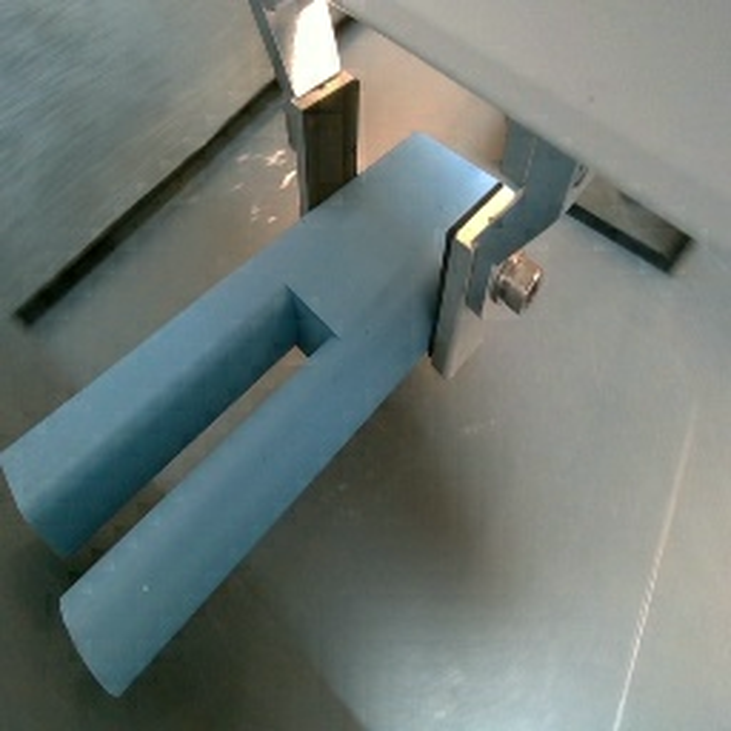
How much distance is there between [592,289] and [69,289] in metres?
0.246

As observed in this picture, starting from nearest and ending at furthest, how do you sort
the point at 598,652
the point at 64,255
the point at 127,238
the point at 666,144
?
the point at 666,144
the point at 598,652
the point at 64,255
the point at 127,238

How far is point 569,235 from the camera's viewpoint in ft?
0.746

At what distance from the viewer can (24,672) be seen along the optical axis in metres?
0.093

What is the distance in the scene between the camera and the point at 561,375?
0.632ft

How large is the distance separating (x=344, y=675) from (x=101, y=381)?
0.324 ft

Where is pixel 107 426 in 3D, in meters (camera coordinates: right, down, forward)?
(-0.058, 0.010, 0.103)

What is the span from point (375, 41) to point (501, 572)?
0.862 ft

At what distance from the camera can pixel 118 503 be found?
0.110 meters

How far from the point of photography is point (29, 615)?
10.3cm

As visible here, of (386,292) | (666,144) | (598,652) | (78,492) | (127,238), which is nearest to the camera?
(666,144)

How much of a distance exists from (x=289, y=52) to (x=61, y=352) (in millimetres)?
141

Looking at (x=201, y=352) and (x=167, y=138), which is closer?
(x=201, y=352)

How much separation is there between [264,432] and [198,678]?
0.174 ft

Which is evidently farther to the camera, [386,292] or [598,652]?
[598,652]

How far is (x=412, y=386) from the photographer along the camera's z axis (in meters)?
0.189

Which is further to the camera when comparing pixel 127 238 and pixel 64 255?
pixel 127 238

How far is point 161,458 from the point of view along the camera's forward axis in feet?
0.372

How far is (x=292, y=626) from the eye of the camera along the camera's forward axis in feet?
0.489

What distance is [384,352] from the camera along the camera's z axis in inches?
4.69

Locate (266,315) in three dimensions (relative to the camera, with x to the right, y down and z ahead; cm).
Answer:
(-2.5, -1.1, 12.4)

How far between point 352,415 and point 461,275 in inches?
1.48

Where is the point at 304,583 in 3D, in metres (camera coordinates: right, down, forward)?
(-0.018, 0.056, 0.155)
